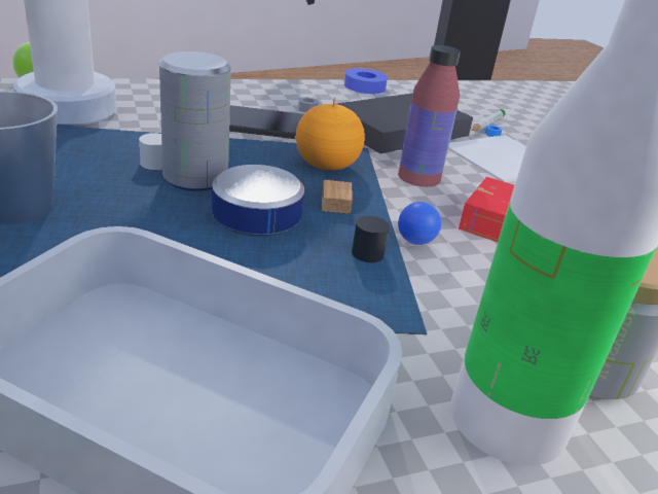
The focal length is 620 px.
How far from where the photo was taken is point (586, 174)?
11.15 inches

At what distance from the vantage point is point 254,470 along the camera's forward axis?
1.137 feet

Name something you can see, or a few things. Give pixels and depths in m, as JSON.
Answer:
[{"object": "block", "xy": [336, 197], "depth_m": 0.611}, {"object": "can", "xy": [257, 200], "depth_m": 0.548}, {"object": "cylinder", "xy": [151, 151], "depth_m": 0.642}, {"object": "ball", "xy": [419, 222], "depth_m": 0.556}]

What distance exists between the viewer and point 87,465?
30.9cm

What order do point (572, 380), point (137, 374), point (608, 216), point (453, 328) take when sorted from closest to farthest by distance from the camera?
point (608, 216) → point (572, 380) → point (137, 374) → point (453, 328)

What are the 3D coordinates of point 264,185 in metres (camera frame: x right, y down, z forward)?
(-0.059, -0.056, 0.573)

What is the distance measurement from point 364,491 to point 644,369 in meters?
0.21

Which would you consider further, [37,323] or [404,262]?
[404,262]

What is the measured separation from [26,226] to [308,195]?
265 millimetres

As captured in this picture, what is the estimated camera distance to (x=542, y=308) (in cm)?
32.1

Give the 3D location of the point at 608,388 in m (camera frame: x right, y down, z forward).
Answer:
(0.188, 0.095, 0.420)

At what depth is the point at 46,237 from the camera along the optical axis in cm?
52.5

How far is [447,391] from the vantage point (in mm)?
423

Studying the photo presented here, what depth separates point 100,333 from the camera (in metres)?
0.43

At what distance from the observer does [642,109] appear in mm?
274

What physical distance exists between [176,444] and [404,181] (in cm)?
42.6

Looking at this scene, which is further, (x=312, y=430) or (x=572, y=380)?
(x=312, y=430)

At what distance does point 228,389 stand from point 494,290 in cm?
17.6
